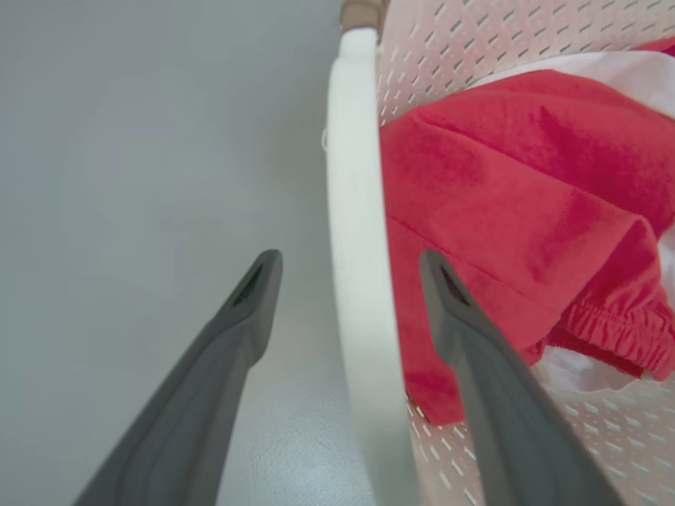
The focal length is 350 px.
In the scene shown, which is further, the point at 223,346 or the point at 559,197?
the point at 559,197

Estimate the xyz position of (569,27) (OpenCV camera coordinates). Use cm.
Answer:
(10.8, -10.5, 15.1)

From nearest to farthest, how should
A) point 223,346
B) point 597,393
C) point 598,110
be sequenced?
point 223,346 → point 598,110 → point 597,393

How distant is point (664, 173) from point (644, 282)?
4.6 cm

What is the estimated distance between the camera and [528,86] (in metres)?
0.141

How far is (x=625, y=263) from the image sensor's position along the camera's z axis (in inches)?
5.10

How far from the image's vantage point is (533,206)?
0.135 metres

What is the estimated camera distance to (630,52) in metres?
0.147

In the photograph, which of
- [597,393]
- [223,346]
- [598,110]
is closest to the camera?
[223,346]

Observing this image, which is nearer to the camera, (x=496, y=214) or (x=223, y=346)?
(x=223, y=346)

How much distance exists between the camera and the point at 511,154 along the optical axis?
137mm

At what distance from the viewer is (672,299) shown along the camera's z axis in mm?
158

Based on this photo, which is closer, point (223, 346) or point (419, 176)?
point (223, 346)

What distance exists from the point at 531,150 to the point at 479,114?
0.027 meters

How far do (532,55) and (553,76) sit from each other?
2.2cm

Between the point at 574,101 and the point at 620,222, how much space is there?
0.168 feet

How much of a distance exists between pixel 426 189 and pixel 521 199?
0.037 m

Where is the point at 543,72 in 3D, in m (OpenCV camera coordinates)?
(0.093, -0.082, 0.150)

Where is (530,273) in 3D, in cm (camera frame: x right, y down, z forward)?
(7.3, 0.7, 12.9)

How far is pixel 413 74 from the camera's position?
0.155 m

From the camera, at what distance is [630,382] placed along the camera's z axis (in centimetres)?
18.0

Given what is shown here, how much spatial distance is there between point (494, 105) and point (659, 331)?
11.7 centimetres

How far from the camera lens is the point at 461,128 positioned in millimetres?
135
